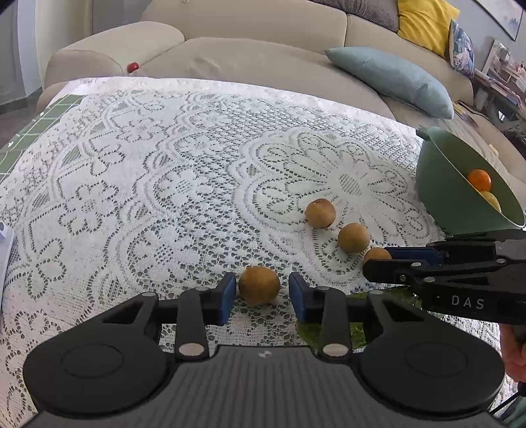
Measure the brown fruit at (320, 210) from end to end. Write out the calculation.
Actual size ≈ 2.5 cm
Endpoints: (320, 198), (320, 227)
Apparent size = 227 - 198 = 29 px
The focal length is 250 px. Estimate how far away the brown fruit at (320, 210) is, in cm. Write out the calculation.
Distance from the camera = focal length * actual size / apparent size = 250 * 2.5 / 29 = 21.6 cm
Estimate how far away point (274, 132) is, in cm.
31.8
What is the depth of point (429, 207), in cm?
25.6
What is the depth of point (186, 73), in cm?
46.4
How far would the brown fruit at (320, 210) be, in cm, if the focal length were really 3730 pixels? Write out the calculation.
Distance from the camera = focal length * actual size / apparent size = 3730 * 2.5 / 29 = 321.6 cm
